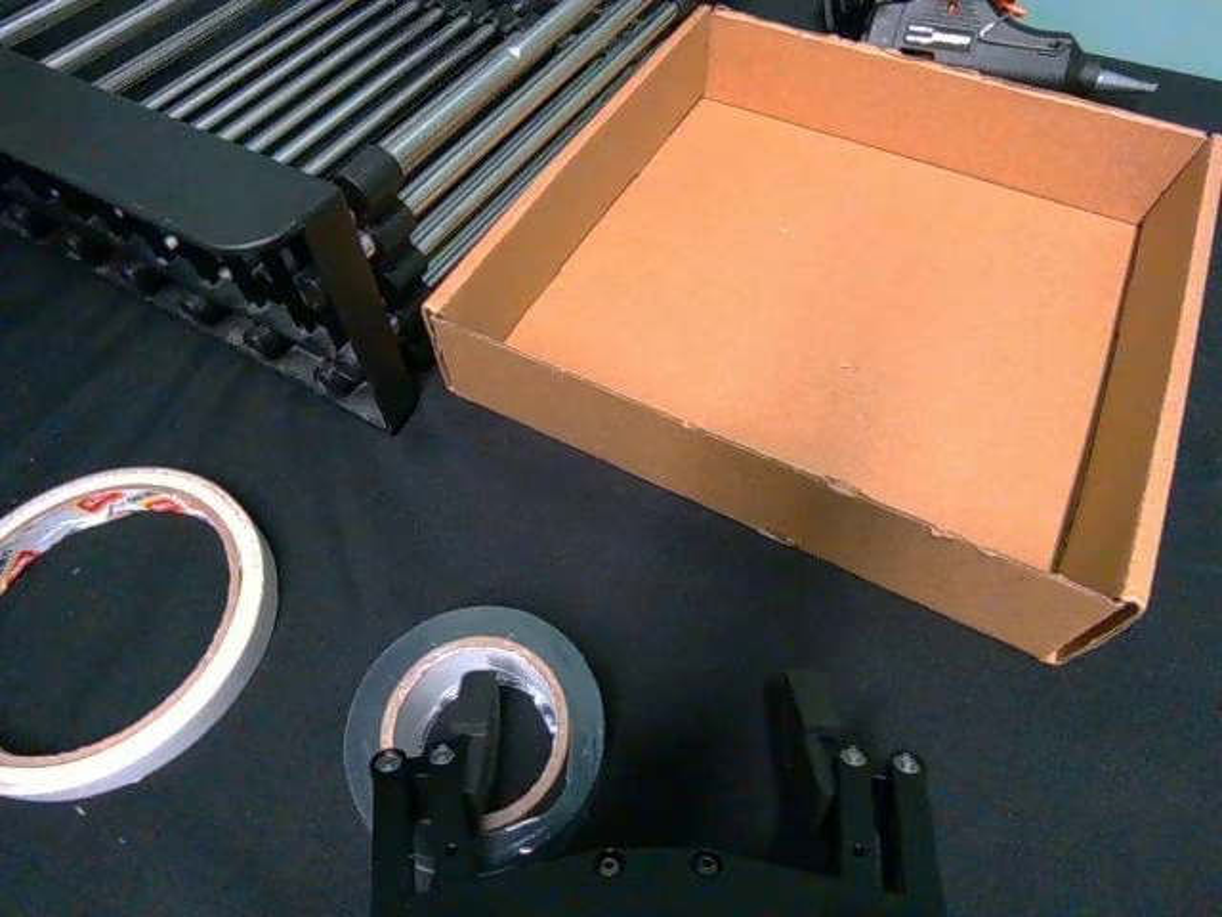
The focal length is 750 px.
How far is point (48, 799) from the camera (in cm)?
17.9
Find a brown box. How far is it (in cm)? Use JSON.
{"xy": [863, 297], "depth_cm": 27.3}
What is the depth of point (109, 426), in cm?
24.9
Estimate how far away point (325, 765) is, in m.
0.19
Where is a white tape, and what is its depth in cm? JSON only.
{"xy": [83, 505], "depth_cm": 22.4}
